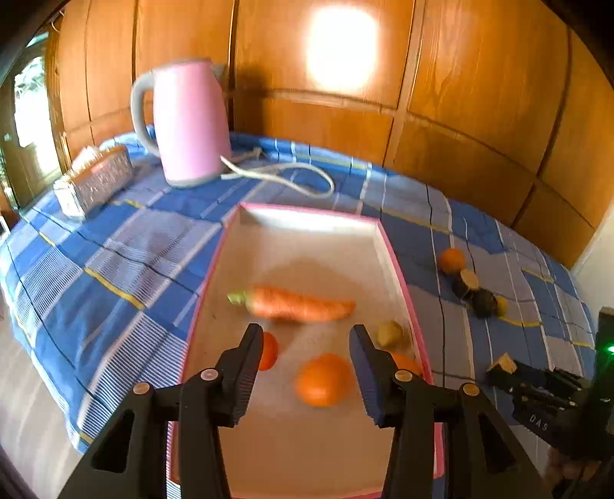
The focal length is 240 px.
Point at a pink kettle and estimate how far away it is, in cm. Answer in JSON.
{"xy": [190, 122], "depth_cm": 31.0}
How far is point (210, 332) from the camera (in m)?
0.19
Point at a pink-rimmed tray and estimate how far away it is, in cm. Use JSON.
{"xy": [286, 449], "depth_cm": 13.4}
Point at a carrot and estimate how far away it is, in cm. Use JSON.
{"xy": [265, 302], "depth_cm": 19.2}
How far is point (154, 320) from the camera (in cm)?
19.5
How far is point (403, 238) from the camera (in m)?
0.34
